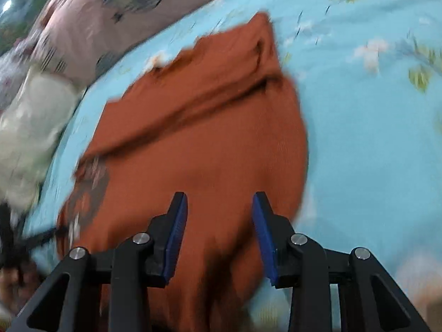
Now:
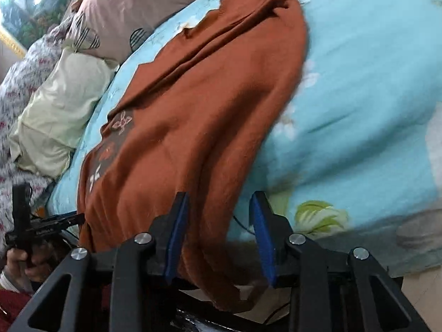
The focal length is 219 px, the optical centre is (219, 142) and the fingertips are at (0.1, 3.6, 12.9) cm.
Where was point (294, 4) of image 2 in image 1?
[288, 87]
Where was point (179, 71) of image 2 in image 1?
[157, 134]
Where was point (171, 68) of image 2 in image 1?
[148, 128]
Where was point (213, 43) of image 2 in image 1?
[196, 110]
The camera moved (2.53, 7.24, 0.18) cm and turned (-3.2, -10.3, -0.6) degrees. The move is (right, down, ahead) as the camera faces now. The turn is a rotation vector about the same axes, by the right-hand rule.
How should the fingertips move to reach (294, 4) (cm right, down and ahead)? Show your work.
Match in image 1: (288, 87)
Lens distortion: too large to triangulate
Estimated depth ≈ 15.9 cm
Right of the camera ≈ 6.7 cm
Down from the camera ≈ -12.3 cm
From the fingertips = (right, down, depth) − fingertips = (6.7, -12.3, 15.9) − (0.1, 3.6, 12.9) = (6.6, -15.9, 3.0) cm
Would the fingertips close on that exact spot? no
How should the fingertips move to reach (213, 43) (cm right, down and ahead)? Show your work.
Match in image 1: (196, 110)
Lens distortion: too large to triangulate
Estimated depth ≈ 24.5 cm
Right of the camera ≈ -0.7 cm
Down from the camera ≈ -12.0 cm
From the fingertips = (right, down, depth) − fingertips = (-0.7, -12.0, 24.5) − (0.1, 3.6, 12.9) = (-0.8, -15.6, 11.6) cm
Would the fingertips close on that exact spot? no
